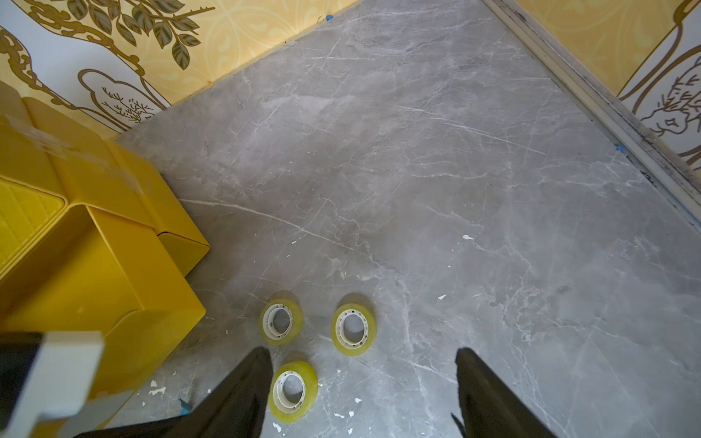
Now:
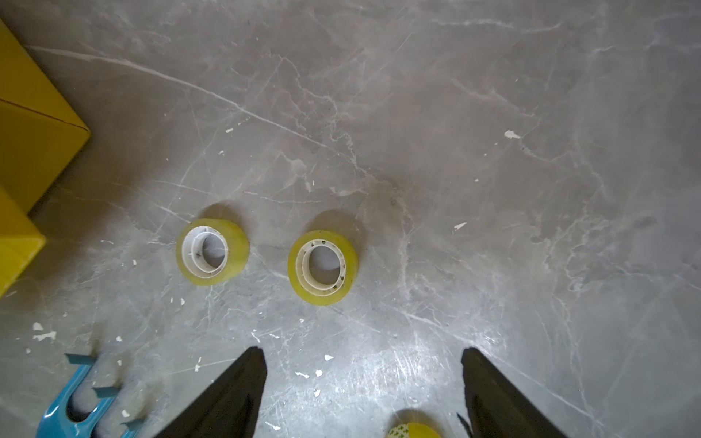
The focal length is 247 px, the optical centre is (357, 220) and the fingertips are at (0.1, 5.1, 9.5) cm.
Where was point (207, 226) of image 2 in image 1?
[279, 304]
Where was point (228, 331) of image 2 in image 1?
[287, 381]
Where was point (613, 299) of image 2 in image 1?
[554, 346]
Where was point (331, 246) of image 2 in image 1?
[358, 314]
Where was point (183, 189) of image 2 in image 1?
[263, 281]
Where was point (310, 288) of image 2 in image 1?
[345, 344]
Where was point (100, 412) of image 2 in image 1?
out of view
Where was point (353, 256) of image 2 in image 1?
[373, 321]
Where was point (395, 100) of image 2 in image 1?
[394, 220]
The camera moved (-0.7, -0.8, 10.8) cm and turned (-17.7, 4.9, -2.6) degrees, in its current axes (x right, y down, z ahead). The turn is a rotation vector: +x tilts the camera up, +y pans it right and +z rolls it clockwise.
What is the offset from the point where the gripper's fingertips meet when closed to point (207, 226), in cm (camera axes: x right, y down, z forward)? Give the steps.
Same point in image 1: (279, 304)
Lens distortion: small
Without the rotation = (279, 304) rotated by (17.7, -4.9, 2.6) degrees = (258, 222)
Disparity in x = 258 - 207 = 51 px
Pixels from centre = 258 - 357 = -99 px
Depth = (focal length × move right - pixels from centre × move ahead) / disparity = (247 × (-0.7) - (-99) × 10.8) / 51 = (-172.9 - (-1069.2)) / 51 = 896.3 / 51 = 17.6 cm
Right of the camera = (x - centre x) × depth / focal length = (207 - 357) × 17.6 / 247 = -10.7 cm
Down from the camera = (y - centre y) × depth / focal length = (226 - 220) × 17.6 / 247 = 0.4 cm
Offset = (right, down, depth) - fingertips = (-10.7, 0.4, 17.6) - (0.1, 5.1, 9.5) = (-10.8, -4.7, 8.1) cm
Would the fingertips close on that exact spot? no
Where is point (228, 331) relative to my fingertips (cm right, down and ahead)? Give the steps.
Same point in image 1: (287, 381)
Lens distortion: small, but non-square pixels can throw off triangulation
Estimated depth ≈ 19.0 cm
Right of the camera ≈ -10.0 cm
Down from the camera ≈ 8.0 cm
Offset = (right, down, depth) - fingertips = (-10.0, 8.0, 19.0) - (0.1, 5.1, 9.5) = (-10.1, 2.9, 9.5) cm
Would the fingertips close on that exact spot? no
